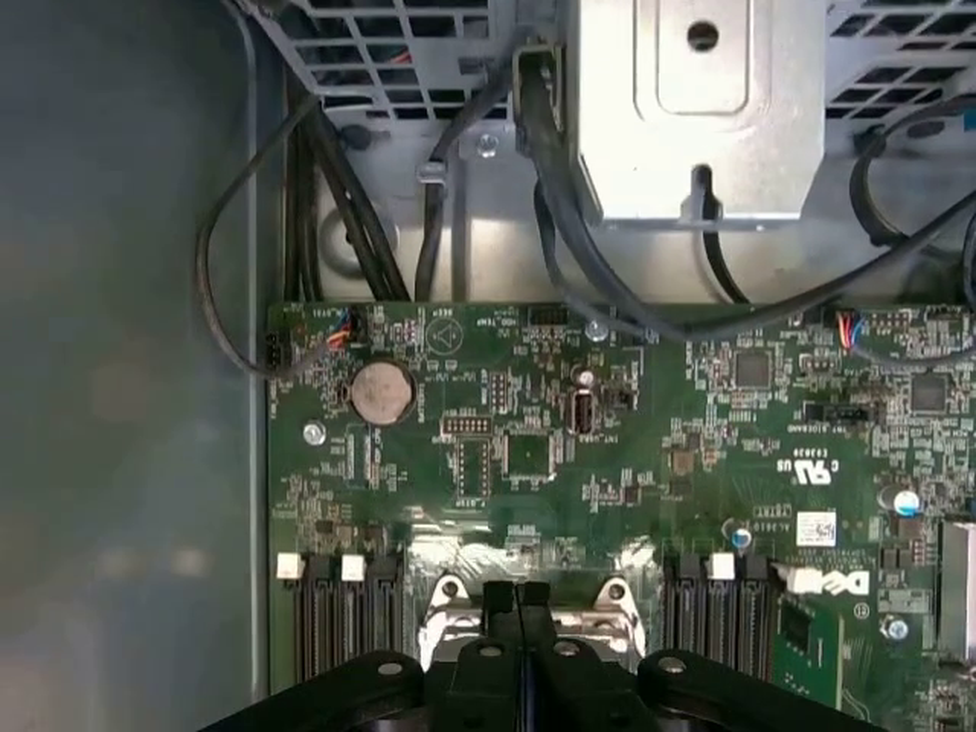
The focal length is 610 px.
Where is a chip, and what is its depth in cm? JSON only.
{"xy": [931, 388], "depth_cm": 19.8}
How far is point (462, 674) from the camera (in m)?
0.103
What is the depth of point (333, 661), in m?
0.203
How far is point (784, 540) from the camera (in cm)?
20.1
